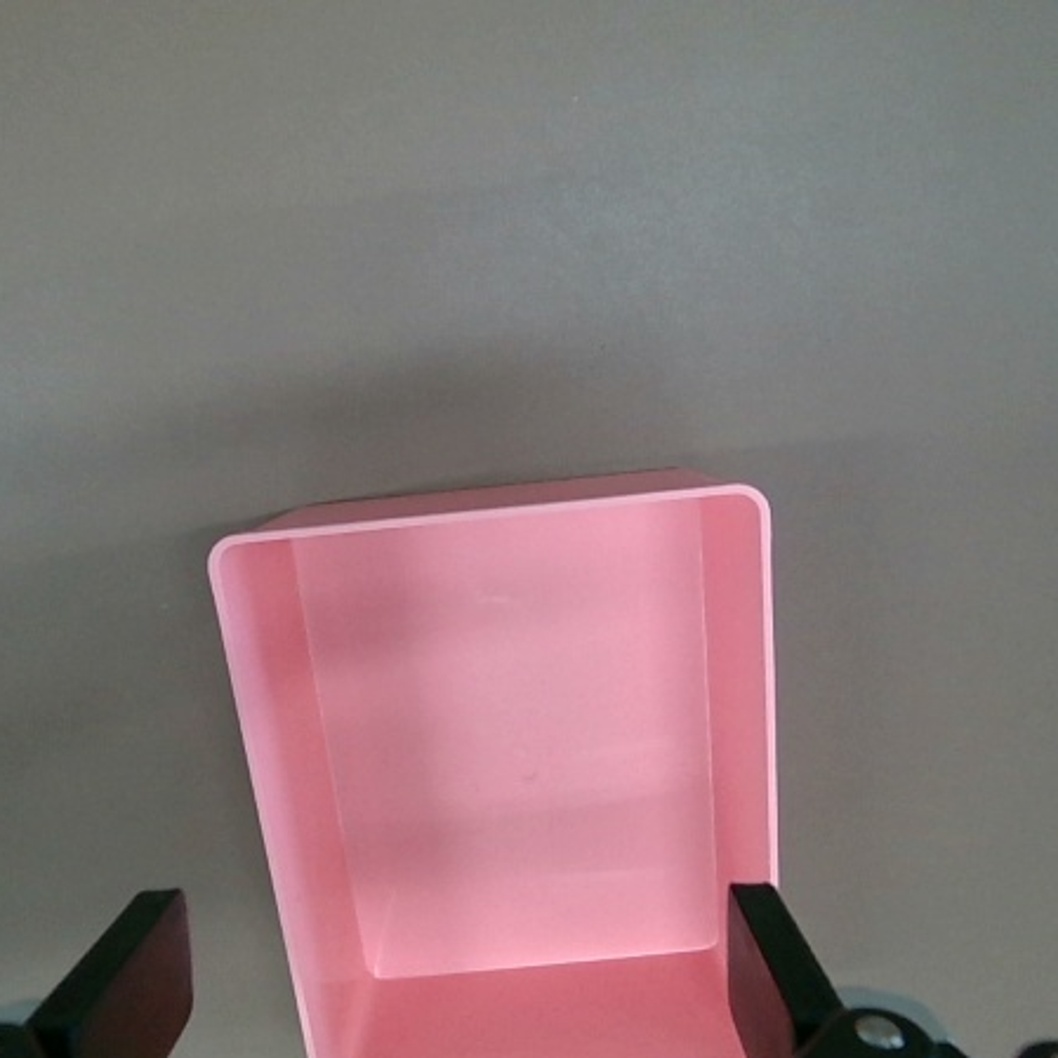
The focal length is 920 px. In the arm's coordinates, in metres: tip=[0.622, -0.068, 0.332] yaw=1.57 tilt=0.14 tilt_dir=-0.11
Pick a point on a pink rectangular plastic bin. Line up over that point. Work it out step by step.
Pink rectangular plastic bin: at (505, 701)
Going straight down, the gripper lands at: (501, 521)
Gap right in the picture ~ 0.000 m
Gap up in the picture ~ -0.104 m
Picture right, in the arm's axes = (cos(yaw), sin(yaw)) = (cos(1.57), sin(1.57)) = (0.001, 1.000)
Picture up, in the arm's axes = (-sin(yaw), cos(yaw)) = (-1.000, 0.001)
Move = gap right * picture right + gap up * picture up = 0.000 * (0.001, 1.000) + (-0.104) * (-1.000, 0.001) = (0.104, 0.000) m
Target = tip + move = (0.622, -0.068) + (0.104, 0.000) = (0.726, -0.068) m
Length of the move = sqrt(0.104**2 + 0.000**2) = 0.104 m
Already lined up (within 0.02 m)? 0.104 >= 0.02, so no
